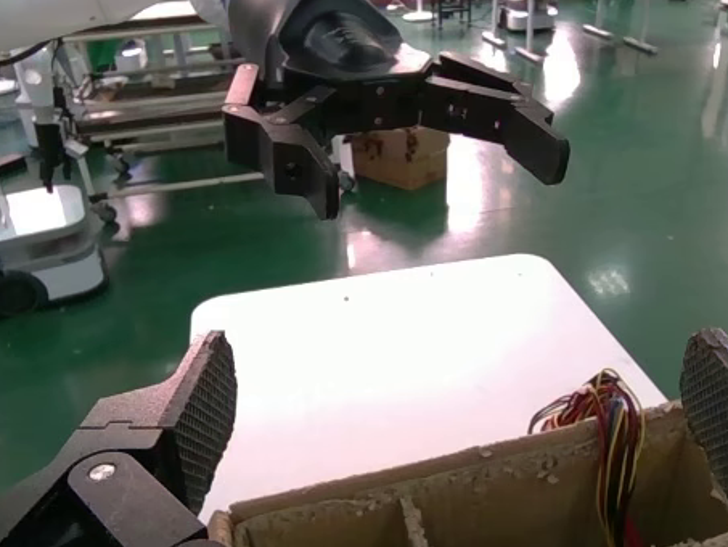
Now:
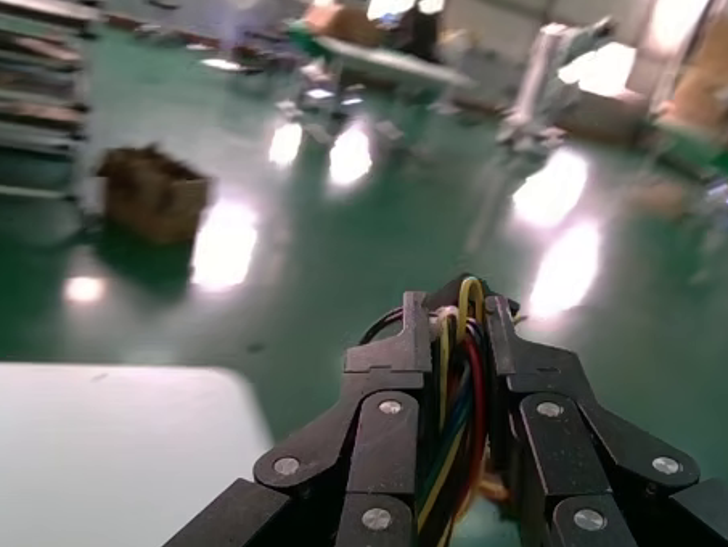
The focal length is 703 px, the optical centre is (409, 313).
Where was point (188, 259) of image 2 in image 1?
[442, 197]
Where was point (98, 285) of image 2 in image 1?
[373, 235]
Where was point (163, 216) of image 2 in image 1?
[411, 162]
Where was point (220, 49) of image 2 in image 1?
[414, 1]
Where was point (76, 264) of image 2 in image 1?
[349, 222]
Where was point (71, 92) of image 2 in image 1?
hidden
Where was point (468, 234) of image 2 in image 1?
[705, 115]
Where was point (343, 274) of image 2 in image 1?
[586, 179]
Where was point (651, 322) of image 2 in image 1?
out of view
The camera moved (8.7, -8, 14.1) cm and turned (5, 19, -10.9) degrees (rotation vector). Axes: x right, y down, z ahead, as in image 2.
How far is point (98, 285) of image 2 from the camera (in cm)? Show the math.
Match in image 1: (373, 235)
Lens distortion: small
Without the rotation = (373, 235) rotated by (-5, -19, 10.9) degrees = (139, 264)
Shift in x = 139 − 98 = 41 px
Pixels from centre = 139 − 409 = -270 px
Depth = (focal length × move right − pixels from centre × move ahead) / shift = (703 × 8.7 − (-270) × 14.1) / 41 = (6116.1 − (-3807)) / 41 = 9923.1 / 41 = 242.0 cm
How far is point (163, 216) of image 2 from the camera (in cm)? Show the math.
Match in image 1: (411, 162)
Lens distortion: small
Without the rotation = (411, 162) rotated by (-5, -19, 10.9) degrees = (197, 200)
Shift in x = 197 − 163 = 34 px
Pixels from centre = 197 − 409 = -212 px
Depth = (focal length × move right − pixels from centre × move ahead) / shift = (703 × 8.7 − (-212) × 14.1) / 34 = (6116.1 − (-2989.2)) / 34 = 9105.3 / 34 = 267.8 cm
